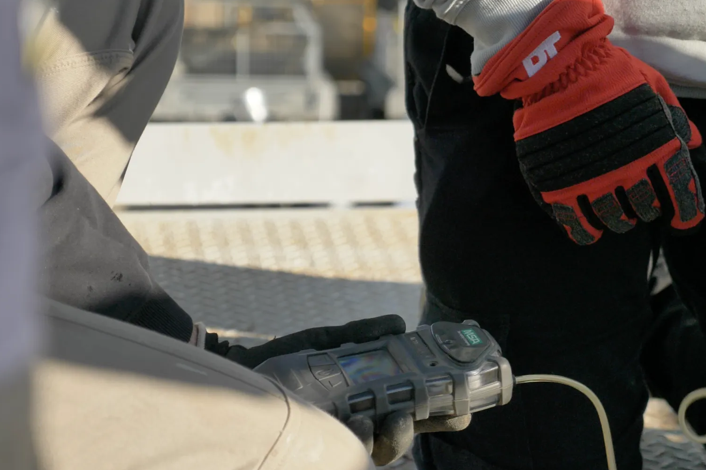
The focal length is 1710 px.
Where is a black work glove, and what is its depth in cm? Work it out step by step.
Location: (335, 337)
Edges: (208, 332), (458, 430)
Size in the image = sqrt((458 - 208)^2 + (430 - 332)^2) = 269 px
True size ≈ 21.2 cm
Depth = focal length * true size / size in the image = 1710 * 21.2 / 269 = 134.8 cm
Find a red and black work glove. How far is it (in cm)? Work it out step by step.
Location: (594, 123)
Edges: (534, 20), (676, 229)
Size in the image = sqrt((676 - 534)^2 + (229 - 20)^2) = 253 px
True size ≈ 22.1 cm
Depth = focal length * true size / size in the image = 1710 * 22.1 / 253 = 149.4 cm
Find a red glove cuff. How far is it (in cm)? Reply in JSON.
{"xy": [548, 44], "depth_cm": 148.5}
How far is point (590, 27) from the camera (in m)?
1.497
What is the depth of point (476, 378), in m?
1.332
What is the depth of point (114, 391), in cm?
108.4
